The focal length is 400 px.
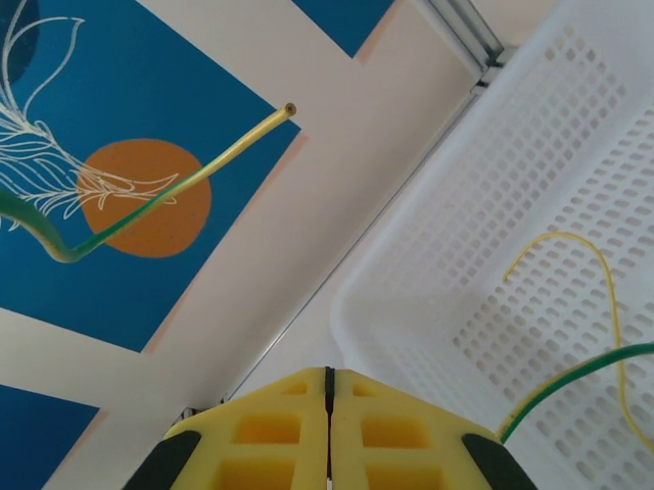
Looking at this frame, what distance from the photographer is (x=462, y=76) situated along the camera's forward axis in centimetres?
55.3

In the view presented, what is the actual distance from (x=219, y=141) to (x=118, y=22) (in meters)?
0.157

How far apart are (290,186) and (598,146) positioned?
13.94 inches

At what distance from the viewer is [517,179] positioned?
1.083ft

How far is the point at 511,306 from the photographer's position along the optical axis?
1.056 ft

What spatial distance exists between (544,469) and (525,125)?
9.74 inches

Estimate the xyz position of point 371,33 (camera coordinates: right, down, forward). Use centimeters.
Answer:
(5.8, -26.3, 49.5)

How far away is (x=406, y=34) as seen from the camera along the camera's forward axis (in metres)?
0.508

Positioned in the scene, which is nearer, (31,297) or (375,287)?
(375,287)

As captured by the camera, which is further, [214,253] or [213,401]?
[213,401]

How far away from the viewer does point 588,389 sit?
0.841ft

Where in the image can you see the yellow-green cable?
(152, 203)

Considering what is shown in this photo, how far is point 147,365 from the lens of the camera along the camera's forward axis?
618 millimetres

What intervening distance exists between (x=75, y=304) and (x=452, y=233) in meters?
0.497

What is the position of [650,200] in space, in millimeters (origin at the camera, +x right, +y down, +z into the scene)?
(228, -31, 279)

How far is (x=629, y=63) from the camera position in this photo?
30.7 centimetres

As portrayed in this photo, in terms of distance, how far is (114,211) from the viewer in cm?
49.9

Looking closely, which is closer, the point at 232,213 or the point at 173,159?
the point at 173,159
